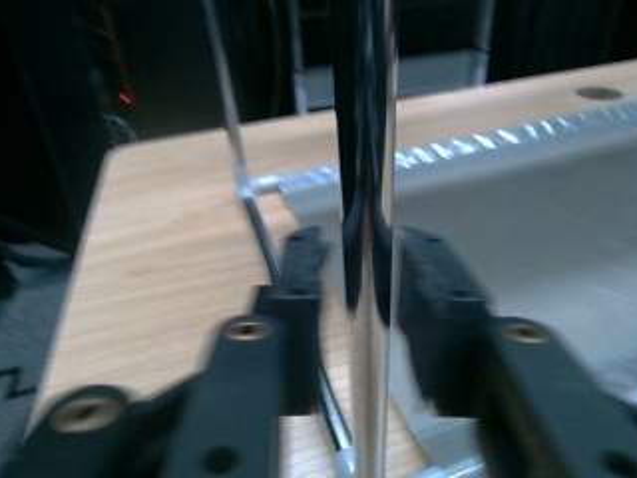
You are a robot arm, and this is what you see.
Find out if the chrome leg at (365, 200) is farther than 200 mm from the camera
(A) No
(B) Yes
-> (A) No
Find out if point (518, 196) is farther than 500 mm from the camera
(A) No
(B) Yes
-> (A) No
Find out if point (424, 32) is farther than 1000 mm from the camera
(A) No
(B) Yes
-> (B) Yes
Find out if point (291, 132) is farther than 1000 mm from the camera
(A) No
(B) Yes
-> (A) No
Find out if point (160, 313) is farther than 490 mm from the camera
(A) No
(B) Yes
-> (A) No
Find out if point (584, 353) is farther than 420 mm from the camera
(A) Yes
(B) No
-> (B) No
